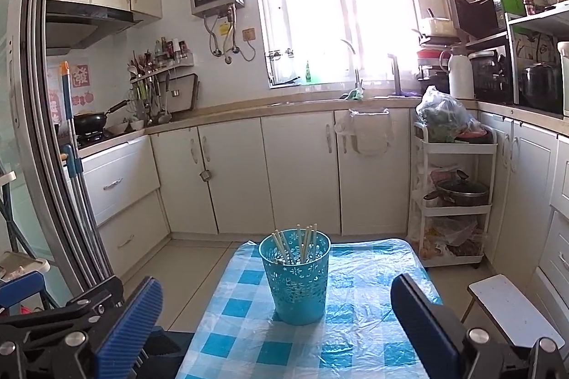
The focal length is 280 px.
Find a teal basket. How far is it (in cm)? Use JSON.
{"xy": [298, 287], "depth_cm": 47.0}
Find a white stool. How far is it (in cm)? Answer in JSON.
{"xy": [494, 293], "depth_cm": 63.8}
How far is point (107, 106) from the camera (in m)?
1.789
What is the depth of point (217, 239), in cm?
172.8
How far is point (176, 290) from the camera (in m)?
1.323
